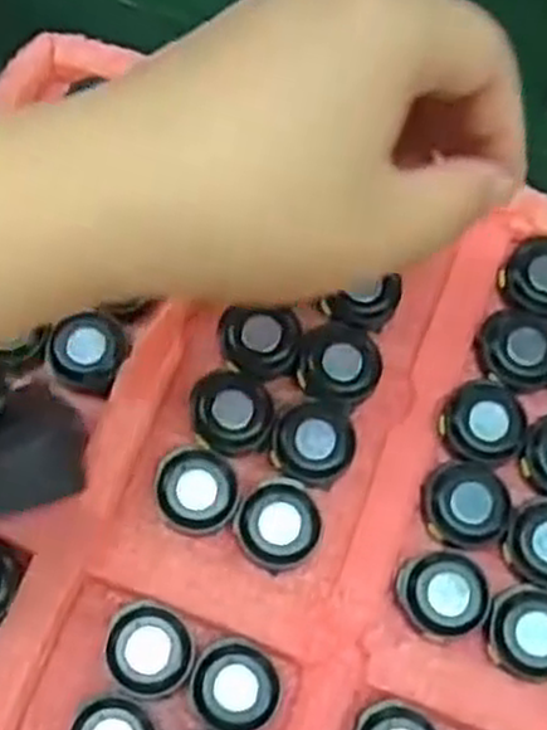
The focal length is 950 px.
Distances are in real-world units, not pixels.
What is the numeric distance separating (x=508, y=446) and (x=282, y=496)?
8.3cm

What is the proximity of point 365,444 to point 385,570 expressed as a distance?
4.6 centimetres

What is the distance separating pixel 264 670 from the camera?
304 mm

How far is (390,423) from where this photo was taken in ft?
1.136

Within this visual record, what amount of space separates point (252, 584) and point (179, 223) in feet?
0.503

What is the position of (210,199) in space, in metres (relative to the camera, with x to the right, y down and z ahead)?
(-0.014, -0.035, 0.205)

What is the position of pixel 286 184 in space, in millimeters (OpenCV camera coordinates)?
(3, -39, 210)

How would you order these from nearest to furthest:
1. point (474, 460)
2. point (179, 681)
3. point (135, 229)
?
point (135, 229), point (179, 681), point (474, 460)

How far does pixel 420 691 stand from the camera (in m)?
0.305

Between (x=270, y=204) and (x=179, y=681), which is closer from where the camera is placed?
(x=270, y=204)

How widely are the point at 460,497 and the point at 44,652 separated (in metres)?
0.150

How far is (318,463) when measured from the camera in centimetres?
33.1

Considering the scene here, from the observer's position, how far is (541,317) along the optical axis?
357 mm

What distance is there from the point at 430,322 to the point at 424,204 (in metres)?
0.137

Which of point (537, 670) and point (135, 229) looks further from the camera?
point (537, 670)

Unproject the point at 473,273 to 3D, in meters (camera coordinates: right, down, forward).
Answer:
(0.076, -0.035, 0.367)

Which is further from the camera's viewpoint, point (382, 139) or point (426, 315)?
point (426, 315)

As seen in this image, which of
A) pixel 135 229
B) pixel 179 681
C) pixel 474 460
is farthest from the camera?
pixel 474 460

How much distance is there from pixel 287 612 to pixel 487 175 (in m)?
0.155

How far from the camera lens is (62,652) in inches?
12.22

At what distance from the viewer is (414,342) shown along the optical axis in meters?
0.360

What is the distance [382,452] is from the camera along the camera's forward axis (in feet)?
1.121

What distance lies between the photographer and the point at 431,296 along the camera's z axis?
1.199 feet
